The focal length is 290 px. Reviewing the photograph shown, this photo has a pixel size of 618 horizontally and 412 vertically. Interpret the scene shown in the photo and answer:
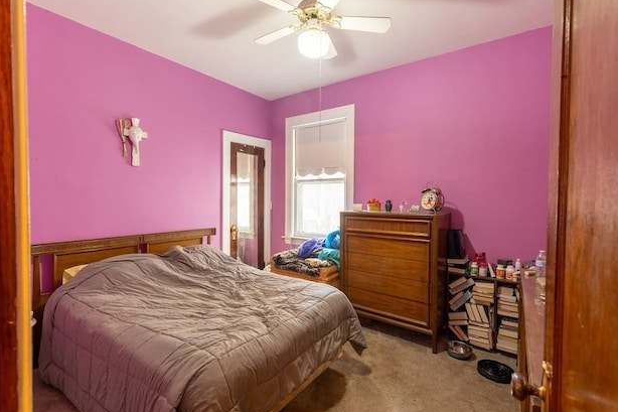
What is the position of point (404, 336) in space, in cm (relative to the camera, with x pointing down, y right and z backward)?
(128, 93, -281)

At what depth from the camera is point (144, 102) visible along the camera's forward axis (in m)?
2.87

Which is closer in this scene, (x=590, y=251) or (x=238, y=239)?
(x=590, y=251)

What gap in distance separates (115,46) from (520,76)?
364 cm

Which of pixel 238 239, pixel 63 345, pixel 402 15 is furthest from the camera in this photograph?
pixel 238 239

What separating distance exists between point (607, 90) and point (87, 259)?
3.19 m

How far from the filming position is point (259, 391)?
4.69 feet

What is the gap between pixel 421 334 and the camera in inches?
110

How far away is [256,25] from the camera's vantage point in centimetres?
245

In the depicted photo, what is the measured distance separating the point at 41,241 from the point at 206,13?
2198 mm

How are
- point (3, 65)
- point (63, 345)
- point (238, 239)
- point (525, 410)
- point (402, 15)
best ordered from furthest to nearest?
1. point (238, 239)
2. point (402, 15)
3. point (63, 345)
4. point (525, 410)
5. point (3, 65)

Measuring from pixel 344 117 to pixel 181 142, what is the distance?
191cm

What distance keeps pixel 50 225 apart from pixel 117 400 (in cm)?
162

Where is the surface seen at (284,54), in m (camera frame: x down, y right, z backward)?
(-1.54, -0.25, -2.93)

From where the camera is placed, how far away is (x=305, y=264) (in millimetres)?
3146

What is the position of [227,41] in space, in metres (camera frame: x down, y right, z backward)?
(-1.54, -0.76, -2.71)

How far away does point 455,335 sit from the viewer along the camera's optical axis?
2708mm

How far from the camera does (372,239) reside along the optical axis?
9.17 ft

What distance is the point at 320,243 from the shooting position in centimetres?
354

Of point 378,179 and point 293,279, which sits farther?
point 378,179

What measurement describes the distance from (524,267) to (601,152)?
98.9 inches

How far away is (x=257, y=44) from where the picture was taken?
275 cm

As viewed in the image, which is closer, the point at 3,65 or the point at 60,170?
the point at 3,65
